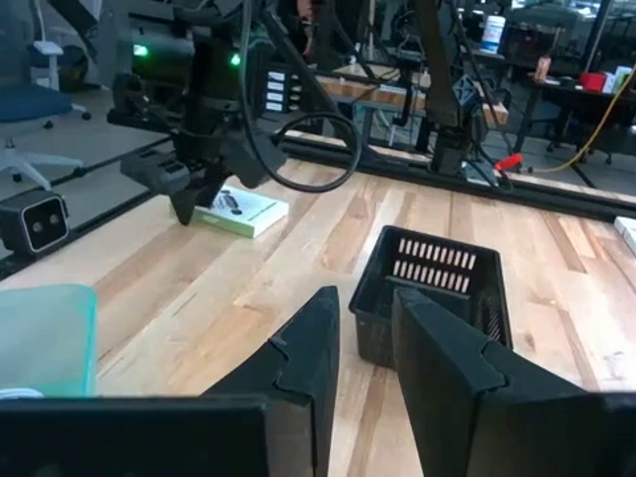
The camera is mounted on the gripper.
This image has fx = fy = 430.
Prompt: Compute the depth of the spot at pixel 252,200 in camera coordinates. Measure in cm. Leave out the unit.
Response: 53.4

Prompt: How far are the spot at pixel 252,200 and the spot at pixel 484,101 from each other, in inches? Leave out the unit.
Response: 16.4

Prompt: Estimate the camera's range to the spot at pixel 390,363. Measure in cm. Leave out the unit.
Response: 32.2

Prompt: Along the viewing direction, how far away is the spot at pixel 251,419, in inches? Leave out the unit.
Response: 1.4

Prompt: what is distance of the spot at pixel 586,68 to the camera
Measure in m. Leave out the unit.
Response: 3.485

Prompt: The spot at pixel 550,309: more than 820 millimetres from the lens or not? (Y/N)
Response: N

